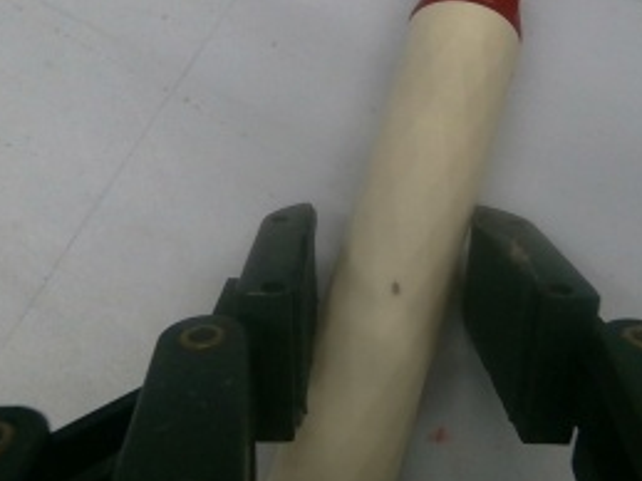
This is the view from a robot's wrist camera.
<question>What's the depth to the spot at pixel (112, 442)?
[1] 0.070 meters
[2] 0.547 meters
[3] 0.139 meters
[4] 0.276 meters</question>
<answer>1</answer>
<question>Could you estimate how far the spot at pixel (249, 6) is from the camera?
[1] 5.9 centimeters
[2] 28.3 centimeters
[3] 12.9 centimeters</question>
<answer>3</answer>
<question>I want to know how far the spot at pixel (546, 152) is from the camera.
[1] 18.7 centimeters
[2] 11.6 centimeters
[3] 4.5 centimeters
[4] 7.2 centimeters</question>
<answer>2</answer>
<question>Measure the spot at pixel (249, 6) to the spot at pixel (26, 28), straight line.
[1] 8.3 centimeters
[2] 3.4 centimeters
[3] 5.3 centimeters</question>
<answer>3</answer>
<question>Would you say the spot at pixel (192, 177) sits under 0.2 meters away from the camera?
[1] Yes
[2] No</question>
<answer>1</answer>
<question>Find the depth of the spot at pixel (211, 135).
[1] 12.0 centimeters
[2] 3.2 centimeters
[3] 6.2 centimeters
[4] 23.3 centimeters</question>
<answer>1</answer>
